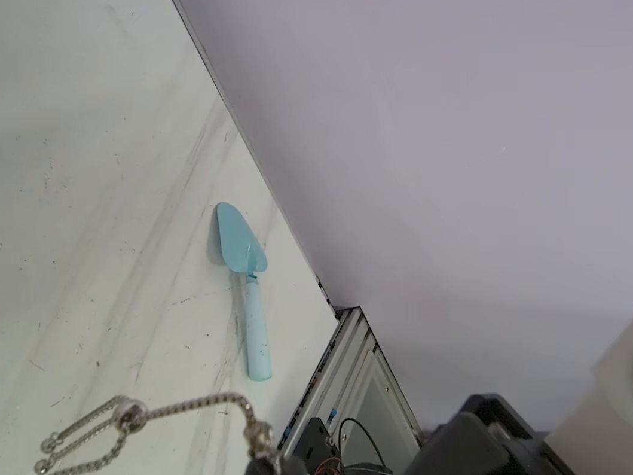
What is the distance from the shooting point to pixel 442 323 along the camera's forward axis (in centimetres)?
65.2

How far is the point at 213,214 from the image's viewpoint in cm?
46.7

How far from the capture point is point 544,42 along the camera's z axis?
454 mm

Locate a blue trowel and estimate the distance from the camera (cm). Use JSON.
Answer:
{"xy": [249, 267], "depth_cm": 45.9}

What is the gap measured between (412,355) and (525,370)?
166 mm

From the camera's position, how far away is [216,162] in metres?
0.495

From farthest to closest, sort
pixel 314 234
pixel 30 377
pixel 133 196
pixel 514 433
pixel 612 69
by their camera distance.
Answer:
pixel 314 234 > pixel 612 69 > pixel 133 196 > pixel 30 377 > pixel 514 433

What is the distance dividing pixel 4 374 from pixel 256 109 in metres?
0.449

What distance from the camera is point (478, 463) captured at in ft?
0.463

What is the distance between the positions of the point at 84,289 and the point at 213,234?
164mm

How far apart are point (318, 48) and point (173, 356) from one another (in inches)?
15.65

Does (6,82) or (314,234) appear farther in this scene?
(314,234)

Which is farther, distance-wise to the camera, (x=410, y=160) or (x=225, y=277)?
(x=410, y=160)

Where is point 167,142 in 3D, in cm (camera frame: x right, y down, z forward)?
(-16.7, -9.8, 43.6)

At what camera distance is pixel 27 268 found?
0.287m

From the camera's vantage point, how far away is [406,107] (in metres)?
0.528

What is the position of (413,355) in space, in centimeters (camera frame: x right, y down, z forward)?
(16.2, 19.1, 70.3)

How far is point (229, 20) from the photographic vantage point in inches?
21.84
